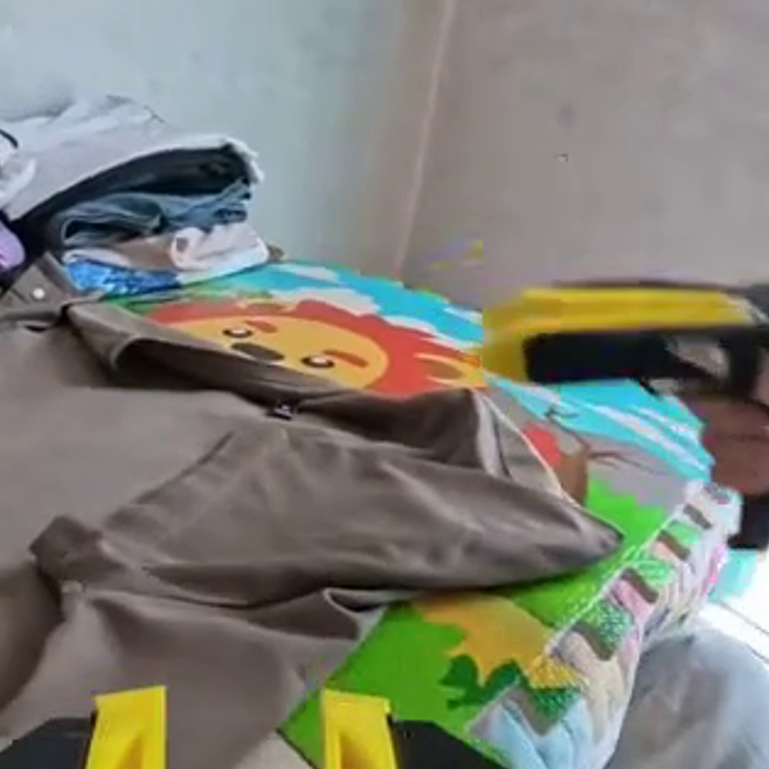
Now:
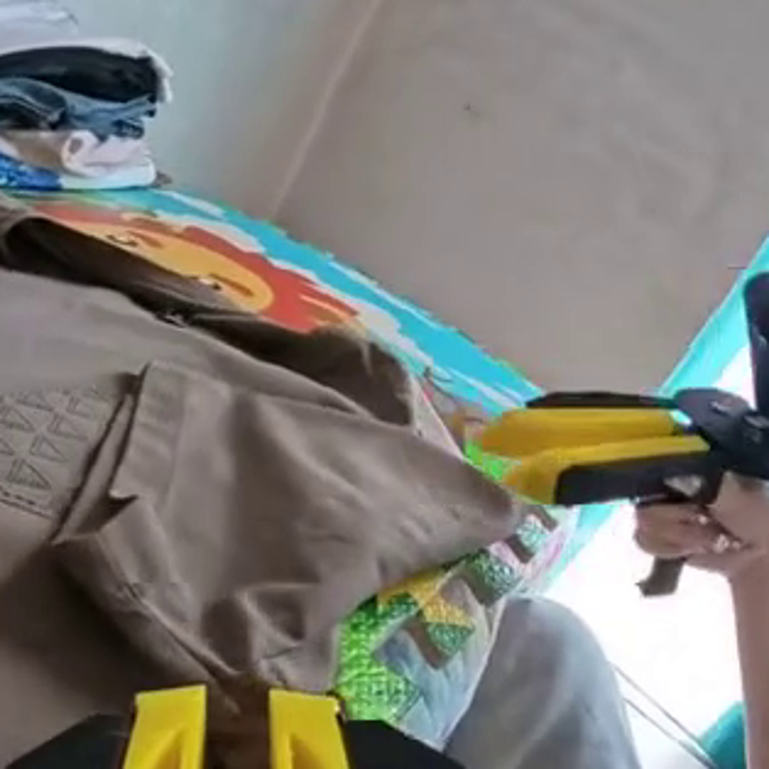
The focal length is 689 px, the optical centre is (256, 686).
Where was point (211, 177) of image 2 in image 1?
[328, 239]
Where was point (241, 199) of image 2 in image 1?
[359, 257]
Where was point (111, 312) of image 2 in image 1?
[223, 415]
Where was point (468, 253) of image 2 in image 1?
[598, 260]
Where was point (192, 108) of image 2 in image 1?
[295, 174]
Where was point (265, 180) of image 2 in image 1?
[384, 230]
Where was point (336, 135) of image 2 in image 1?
[443, 168]
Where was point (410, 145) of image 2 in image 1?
[516, 163]
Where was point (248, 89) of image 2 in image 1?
[346, 142]
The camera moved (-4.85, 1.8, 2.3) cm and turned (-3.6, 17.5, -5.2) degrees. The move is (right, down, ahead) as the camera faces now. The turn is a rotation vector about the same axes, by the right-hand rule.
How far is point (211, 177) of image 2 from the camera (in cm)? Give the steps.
Match in image 1: (328, 239)
Lens distortion: too large to triangulate
Estimated depth ≈ 139.9 cm
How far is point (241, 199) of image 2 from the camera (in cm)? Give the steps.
Match in image 1: (359, 257)
Lens distortion: too large to triangulate
Estimated depth ≈ 153.0 cm
